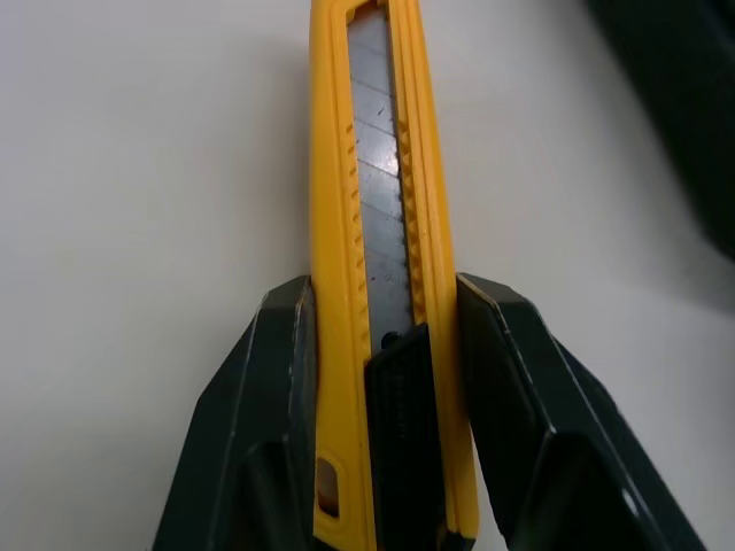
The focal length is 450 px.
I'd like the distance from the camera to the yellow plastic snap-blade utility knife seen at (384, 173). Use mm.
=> 98 millimeters
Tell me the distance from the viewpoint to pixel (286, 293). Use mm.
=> 82 millimeters
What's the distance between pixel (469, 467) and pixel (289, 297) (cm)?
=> 4.4 centimeters
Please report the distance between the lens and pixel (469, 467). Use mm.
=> 81 millimeters
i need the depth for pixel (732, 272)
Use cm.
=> 11.5 centimeters
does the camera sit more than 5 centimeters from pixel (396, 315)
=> yes
